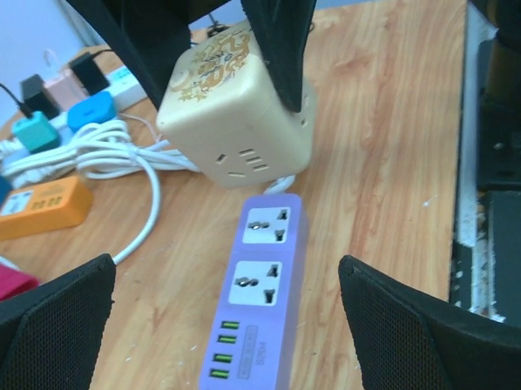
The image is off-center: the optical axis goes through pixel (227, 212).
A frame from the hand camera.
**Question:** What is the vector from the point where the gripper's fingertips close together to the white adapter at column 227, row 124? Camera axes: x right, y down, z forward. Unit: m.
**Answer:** (0.001, -0.056, 0.010)

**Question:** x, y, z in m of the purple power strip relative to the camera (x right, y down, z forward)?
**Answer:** (0.010, 0.094, 0.225)

